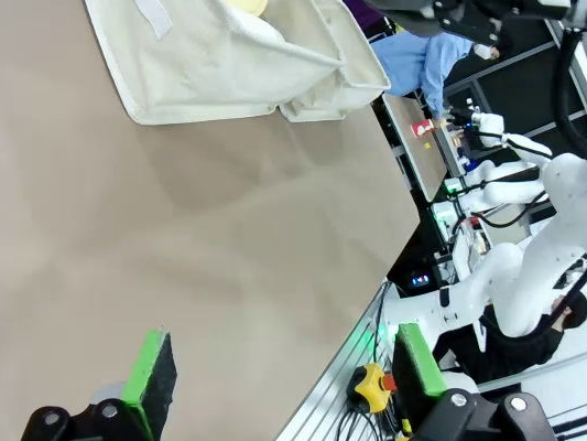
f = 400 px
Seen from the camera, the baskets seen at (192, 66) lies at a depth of 0.31 metres.
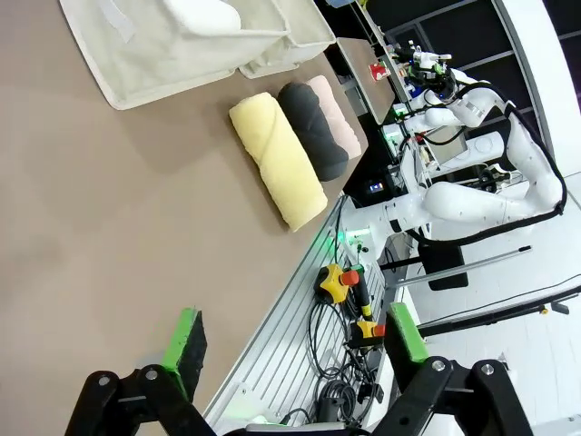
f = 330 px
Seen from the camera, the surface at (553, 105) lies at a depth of 3.03 metres.
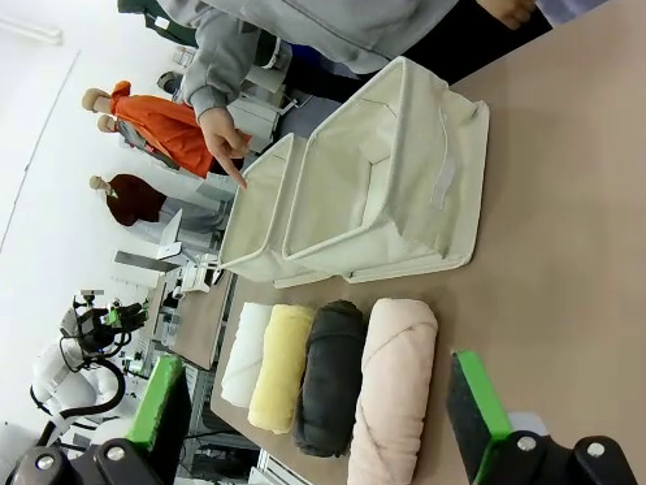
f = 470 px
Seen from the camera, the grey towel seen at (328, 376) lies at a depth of 0.59 metres.
